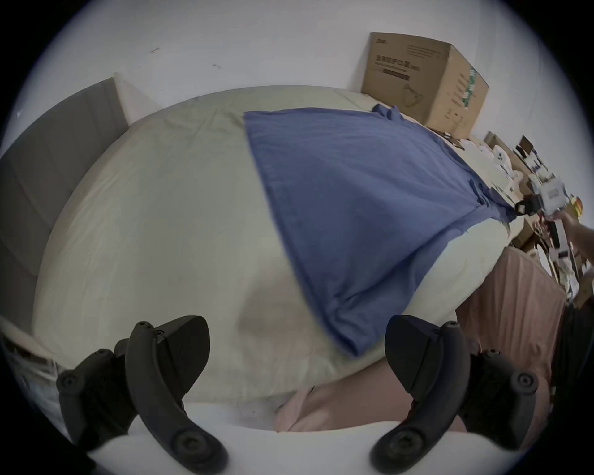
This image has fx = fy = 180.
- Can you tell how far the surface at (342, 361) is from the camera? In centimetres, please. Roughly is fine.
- The camera is 12 centimetres from the surface at (342, 361).
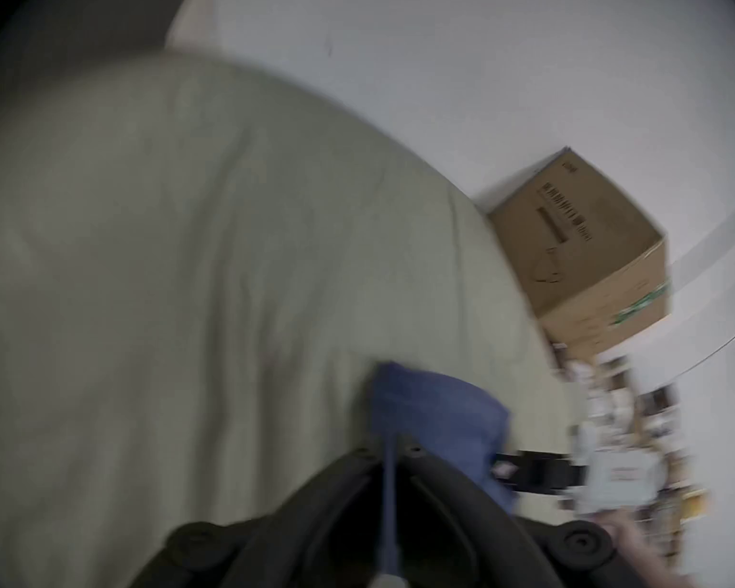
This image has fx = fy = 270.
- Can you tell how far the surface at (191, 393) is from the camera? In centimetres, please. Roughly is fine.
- The camera is 13 centimetres from the surface at (191, 393).
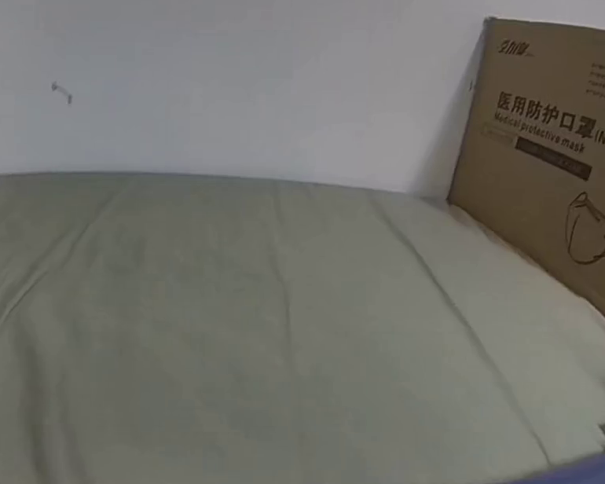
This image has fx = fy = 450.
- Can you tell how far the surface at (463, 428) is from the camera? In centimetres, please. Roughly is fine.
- The camera is 34 centimetres from the surface at (463, 428).
